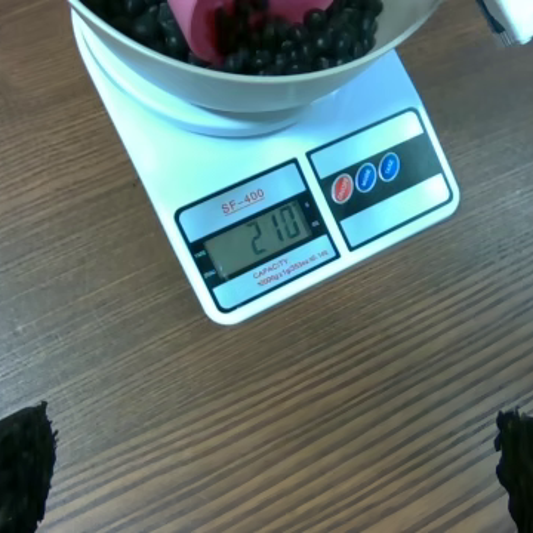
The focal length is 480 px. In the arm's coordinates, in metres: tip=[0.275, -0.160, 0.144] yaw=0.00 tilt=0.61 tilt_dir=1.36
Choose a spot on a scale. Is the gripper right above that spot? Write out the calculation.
Scale: at (301, 222)
Where the gripper would land: (241, 373)
Gap right in the image ≈ 0.027 m
Gap up in the image ≈ 0.076 m
Image right, in the arm's axes = (cos(yaw), sin(yaw)) = (cos(0.00), sin(0.00)) = (1.000, 0.000)
Image up, in the arm's axes = (-sin(yaw), cos(yaw)) = (0.000, 1.000)
Move = gap right × image right + gap up × image up = 0.027 × (1.000, 0.000) + 0.076 × (0.000, 1.000) = (0.027, 0.076) m
Target = tip + move = (0.275, -0.160) + (0.027, 0.076) = (0.302, -0.084) m
Distance to move = √(0.027² + 0.076²) = 0.081 m
Lined up (within 0.02 m)? 0.081 ≥ 0.02, so no
